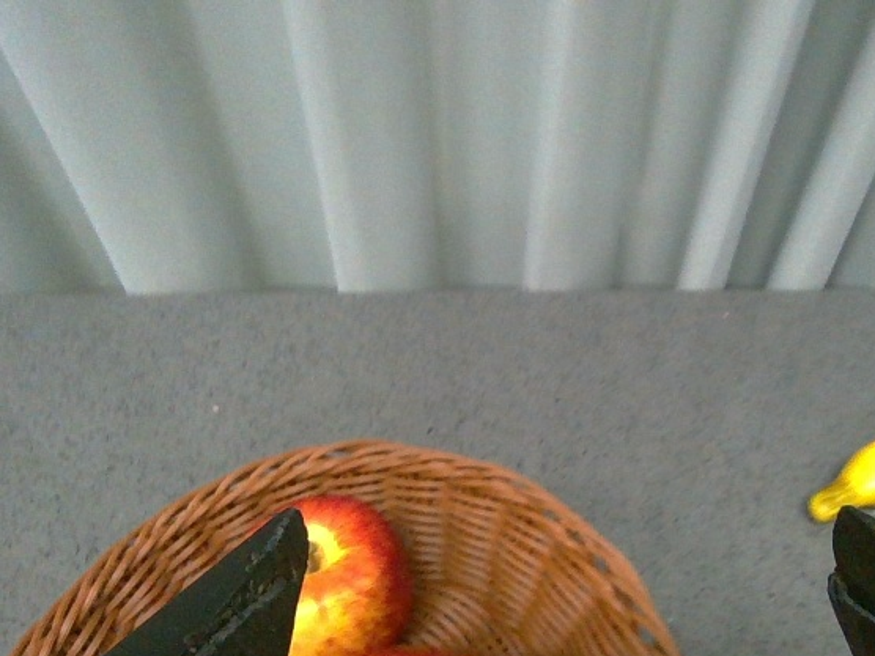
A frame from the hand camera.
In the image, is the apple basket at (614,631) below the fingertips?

yes

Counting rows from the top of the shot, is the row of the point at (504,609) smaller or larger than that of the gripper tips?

larger

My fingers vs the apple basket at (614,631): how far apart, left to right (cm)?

3.2 cm to the right

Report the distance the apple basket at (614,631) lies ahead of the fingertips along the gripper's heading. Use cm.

approximately 7.5 cm

